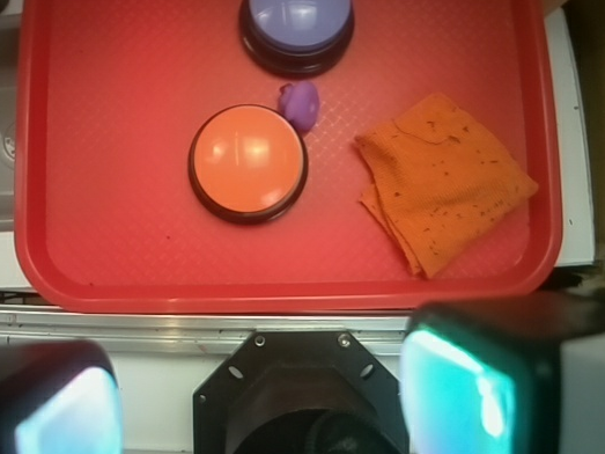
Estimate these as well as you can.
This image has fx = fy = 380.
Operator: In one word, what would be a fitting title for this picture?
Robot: Tray
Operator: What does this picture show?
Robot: It shows a red tray from above, holding an orange and a purple domed button, a small purple object and a folded orange cloth, with dark gripper parts along the bottom edge.
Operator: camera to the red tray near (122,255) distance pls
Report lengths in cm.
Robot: Estimated at 27.0 centimeters.
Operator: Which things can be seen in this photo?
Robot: A red tray, two round domed buttons, a small purple object, a folded orange cloth and parts of a gripper are in view.
